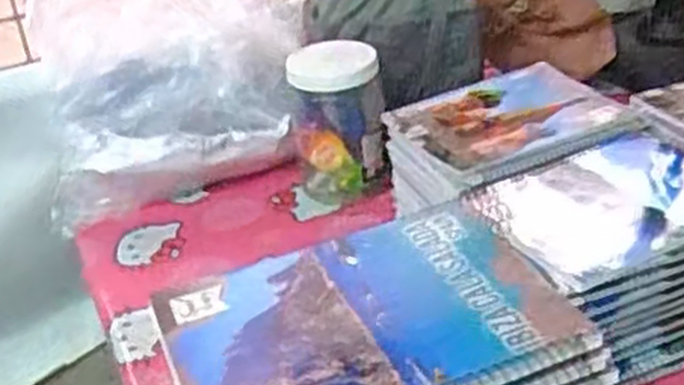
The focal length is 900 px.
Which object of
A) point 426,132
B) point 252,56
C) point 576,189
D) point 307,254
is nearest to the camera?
point 307,254

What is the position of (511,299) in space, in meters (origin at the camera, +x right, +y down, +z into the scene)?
(0.089, 0.056, 0.471)

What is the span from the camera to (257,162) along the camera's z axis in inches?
39.34

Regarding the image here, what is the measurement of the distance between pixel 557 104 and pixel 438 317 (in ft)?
1.450

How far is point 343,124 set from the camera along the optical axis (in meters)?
0.958

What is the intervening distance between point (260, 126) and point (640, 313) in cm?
47.5

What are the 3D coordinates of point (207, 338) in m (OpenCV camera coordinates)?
(-0.071, 0.078, 0.477)

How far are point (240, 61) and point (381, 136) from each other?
0.176 metres

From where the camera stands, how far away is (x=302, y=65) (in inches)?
36.92

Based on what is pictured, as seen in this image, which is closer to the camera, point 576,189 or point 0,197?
point 576,189

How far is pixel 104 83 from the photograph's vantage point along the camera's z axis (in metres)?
1.014

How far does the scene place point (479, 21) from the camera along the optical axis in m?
1.026

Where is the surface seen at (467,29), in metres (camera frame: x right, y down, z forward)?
(0.145, -0.188, 1.031)

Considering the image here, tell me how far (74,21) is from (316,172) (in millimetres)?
317

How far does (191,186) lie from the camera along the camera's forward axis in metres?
1.015

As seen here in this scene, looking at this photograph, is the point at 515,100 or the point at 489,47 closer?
the point at 515,100

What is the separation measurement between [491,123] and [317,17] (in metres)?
0.295

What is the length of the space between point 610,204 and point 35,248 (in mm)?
681

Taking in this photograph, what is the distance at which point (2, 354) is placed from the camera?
1.086 m

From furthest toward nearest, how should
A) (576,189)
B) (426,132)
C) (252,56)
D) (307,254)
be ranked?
(252,56) → (426,132) → (576,189) → (307,254)

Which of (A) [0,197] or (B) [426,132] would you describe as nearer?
(B) [426,132]

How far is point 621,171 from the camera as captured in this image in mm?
757

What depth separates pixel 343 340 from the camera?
0.464 m
